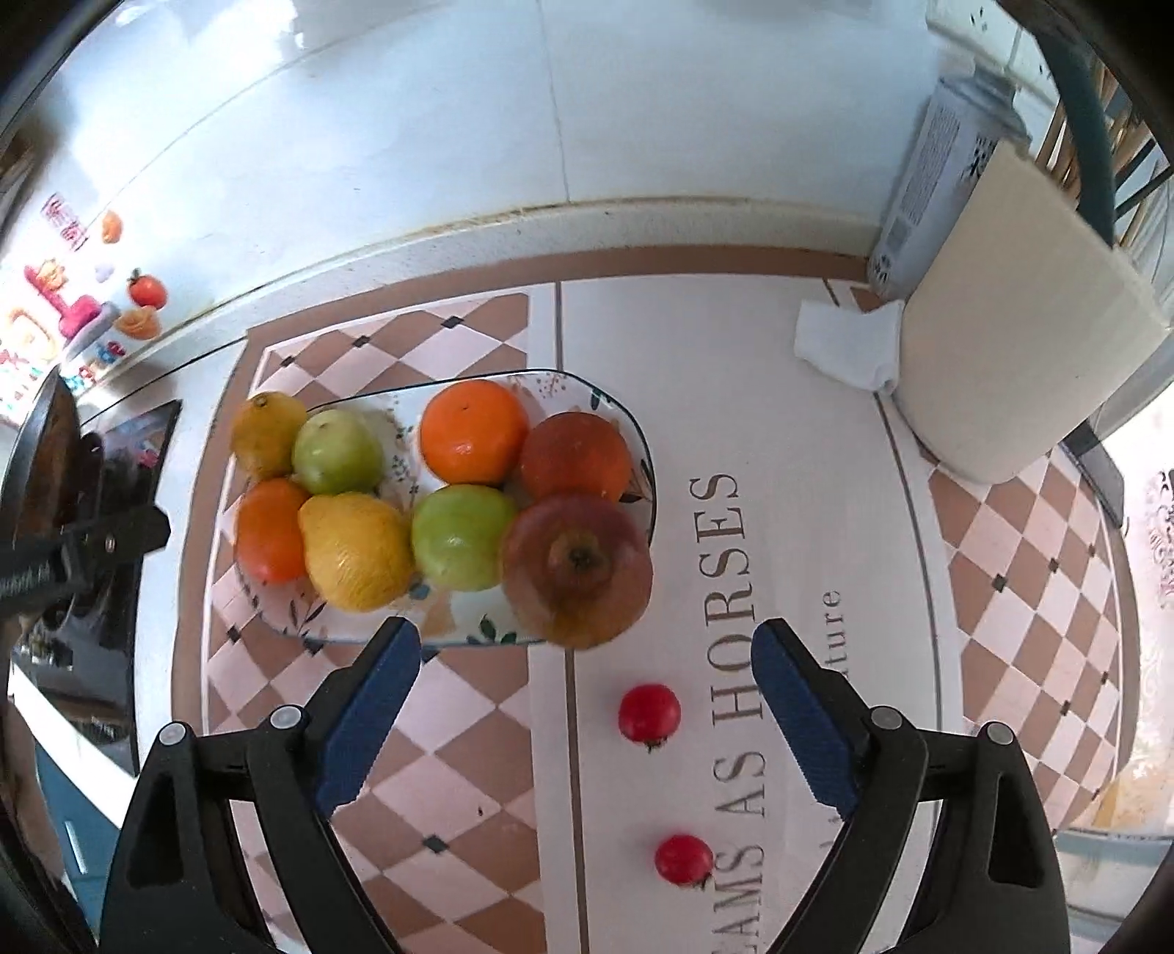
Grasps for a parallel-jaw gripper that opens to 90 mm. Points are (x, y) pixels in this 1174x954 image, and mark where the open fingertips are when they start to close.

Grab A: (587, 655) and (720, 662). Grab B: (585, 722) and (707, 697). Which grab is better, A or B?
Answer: B

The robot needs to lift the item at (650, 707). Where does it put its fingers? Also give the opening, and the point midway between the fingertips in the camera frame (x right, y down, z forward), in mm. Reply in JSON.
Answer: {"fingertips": [[599, 734], [694, 692]], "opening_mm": 53, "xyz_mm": [32, 110, 212]}

